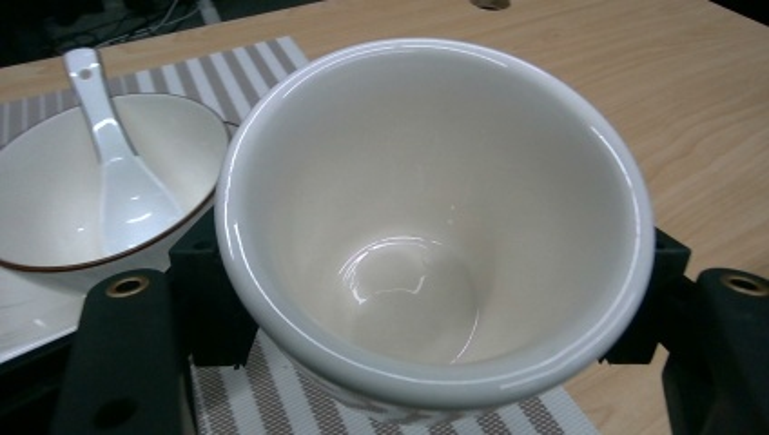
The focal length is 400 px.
Q: What distance separates the white spoon from the camera (cm)?
A: 21.4 centimetres.
Q: will need to grip the empty cup, how wide is it
Report lengths in cm.
A: 8.1 centimetres.
